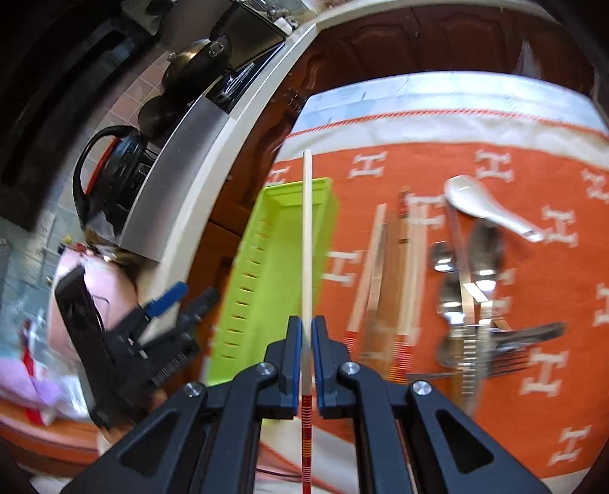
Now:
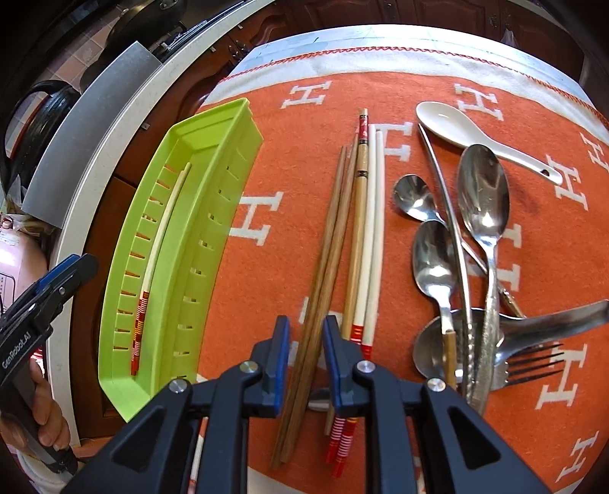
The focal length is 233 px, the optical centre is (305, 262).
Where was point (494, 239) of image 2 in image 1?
[493, 281]
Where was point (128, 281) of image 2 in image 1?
[238, 308]
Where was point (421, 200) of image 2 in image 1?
[447, 258]
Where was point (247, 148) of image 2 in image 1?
[331, 216]
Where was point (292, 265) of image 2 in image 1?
[368, 299]
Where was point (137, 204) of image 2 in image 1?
[244, 251]
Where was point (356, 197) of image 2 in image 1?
[407, 257]
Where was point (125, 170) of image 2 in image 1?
[218, 216]
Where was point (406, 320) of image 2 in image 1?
[434, 333]
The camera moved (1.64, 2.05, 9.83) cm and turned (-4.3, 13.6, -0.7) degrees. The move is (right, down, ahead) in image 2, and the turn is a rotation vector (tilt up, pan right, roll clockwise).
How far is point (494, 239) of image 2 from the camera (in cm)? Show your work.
In image 1: (493, 281)
Lens distortion: too large to triangulate
Depth by eye ~ 10.6 cm
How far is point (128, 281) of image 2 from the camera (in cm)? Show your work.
In image 1: (238, 308)
Lens distortion: too large to triangulate
Depth by eye ~ 18.8 cm
